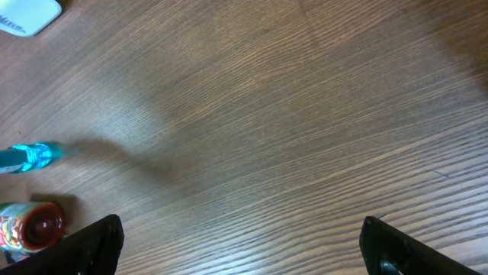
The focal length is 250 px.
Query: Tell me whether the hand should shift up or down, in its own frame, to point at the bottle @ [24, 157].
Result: Down.
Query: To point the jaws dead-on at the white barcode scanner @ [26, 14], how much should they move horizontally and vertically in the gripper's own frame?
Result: Left: 0.288 metres, then up: 0.083 metres.
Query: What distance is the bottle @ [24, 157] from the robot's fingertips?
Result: 0.386 metres.
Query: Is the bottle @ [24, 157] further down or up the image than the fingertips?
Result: Up.
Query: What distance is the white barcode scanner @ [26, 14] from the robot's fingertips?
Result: 0.418 metres.
